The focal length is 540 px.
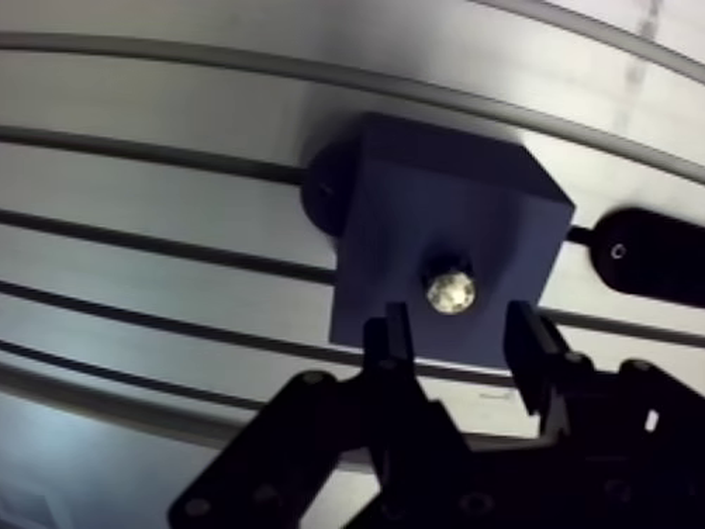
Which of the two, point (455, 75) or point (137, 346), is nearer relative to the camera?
point (455, 75)

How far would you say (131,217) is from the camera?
25.9 centimetres

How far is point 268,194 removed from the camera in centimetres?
25.2

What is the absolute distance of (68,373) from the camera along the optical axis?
31.7cm

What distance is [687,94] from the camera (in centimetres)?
21.6

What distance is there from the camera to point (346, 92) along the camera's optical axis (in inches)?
8.92

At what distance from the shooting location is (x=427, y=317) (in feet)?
0.640

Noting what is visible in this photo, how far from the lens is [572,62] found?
21.4 centimetres

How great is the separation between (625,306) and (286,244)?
0.623 ft

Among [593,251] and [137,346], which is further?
[137,346]

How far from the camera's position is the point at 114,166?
24.5 cm

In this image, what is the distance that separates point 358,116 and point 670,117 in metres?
0.152

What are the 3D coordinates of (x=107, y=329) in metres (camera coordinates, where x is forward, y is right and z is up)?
(0.296, -0.145, -0.038)

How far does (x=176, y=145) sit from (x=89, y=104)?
50 mm

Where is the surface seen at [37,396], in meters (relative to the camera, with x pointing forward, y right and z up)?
(0.316, -0.216, -0.089)

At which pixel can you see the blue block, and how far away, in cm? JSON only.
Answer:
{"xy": [453, 211], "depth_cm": 17.7}

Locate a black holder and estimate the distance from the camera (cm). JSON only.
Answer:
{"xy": [670, 258], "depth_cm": 24.5}

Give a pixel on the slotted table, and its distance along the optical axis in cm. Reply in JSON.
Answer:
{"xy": [120, 169], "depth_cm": 24.6}

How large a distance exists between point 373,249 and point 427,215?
22mm
